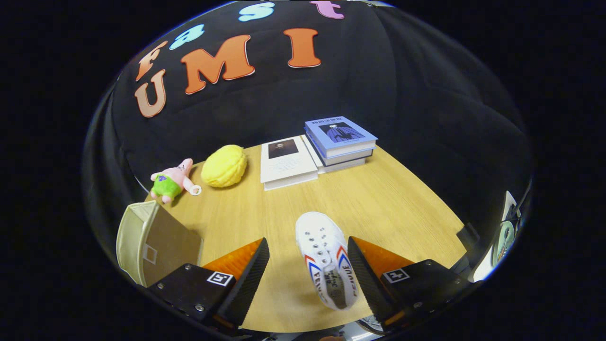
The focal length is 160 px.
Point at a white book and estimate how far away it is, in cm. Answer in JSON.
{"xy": [289, 168], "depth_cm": 44.2}
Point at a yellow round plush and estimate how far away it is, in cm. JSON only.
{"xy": [224, 167], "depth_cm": 41.4}
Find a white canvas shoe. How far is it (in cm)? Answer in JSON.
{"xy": [320, 239], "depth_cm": 24.5}
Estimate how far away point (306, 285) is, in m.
0.207
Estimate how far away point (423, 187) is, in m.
0.336
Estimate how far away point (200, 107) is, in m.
0.551
